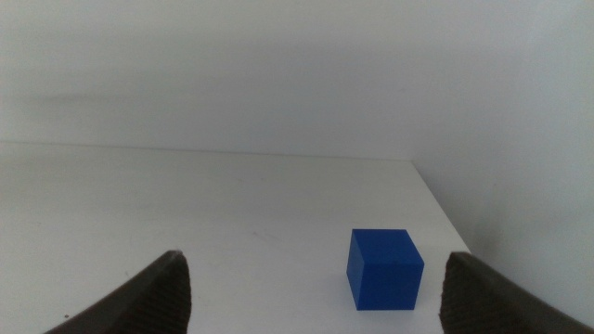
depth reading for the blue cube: 0.333 m
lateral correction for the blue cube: right 0.064 m
